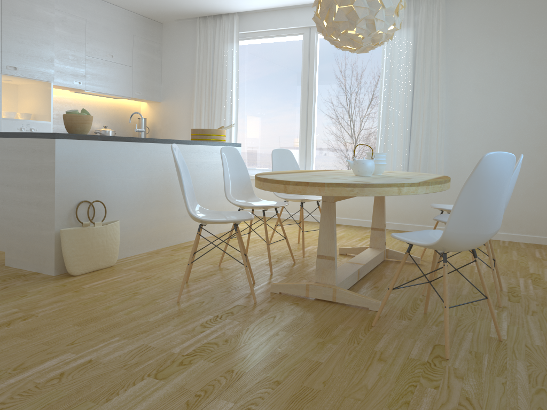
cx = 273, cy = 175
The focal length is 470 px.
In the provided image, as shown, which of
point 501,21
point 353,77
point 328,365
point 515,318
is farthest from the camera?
point 353,77

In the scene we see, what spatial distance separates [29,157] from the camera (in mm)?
3213

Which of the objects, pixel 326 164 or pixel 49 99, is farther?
pixel 326 164

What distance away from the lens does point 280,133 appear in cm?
626

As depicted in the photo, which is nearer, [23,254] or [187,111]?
[23,254]

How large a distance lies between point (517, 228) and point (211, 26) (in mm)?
4569

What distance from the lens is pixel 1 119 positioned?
465 cm

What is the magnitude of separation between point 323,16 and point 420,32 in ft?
8.23

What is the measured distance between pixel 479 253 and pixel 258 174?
249 cm

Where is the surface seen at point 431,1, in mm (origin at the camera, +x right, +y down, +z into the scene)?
(1752, -1919, 5230)

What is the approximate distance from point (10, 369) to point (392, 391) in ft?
4.78

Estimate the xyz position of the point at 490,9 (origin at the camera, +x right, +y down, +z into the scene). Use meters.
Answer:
(2.30, -1.76, 5.01)

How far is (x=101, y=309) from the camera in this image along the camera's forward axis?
8.29ft

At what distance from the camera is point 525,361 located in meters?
2.03

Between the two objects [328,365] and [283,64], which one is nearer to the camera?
[328,365]

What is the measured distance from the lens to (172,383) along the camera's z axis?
176 cm

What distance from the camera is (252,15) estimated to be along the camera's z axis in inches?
247

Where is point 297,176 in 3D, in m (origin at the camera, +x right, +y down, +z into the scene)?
(0.14, 0.01, 2.82)

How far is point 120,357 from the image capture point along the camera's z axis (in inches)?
76.8

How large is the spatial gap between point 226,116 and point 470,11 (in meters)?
3.20

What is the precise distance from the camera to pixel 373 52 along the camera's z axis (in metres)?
5.68

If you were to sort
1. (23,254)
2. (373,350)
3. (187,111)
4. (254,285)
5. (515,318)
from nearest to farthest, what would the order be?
1. (373,350)
2. (515,318)
3. (254,285)
4. (23,254)
5. (187,111)

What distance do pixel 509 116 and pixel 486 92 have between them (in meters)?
0.35
